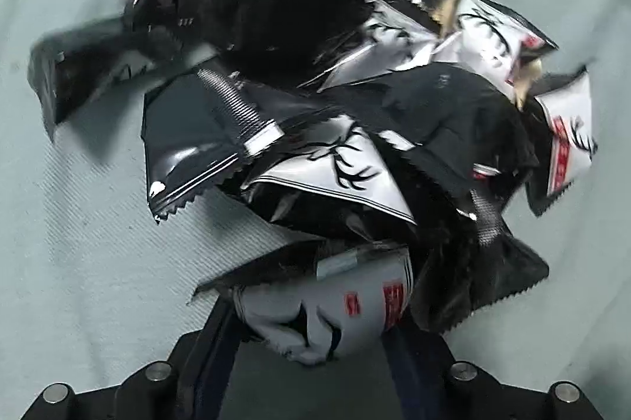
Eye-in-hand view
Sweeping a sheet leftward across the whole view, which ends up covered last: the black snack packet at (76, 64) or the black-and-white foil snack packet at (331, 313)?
the black snack packet

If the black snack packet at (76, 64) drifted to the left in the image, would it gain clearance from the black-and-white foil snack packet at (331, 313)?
yes

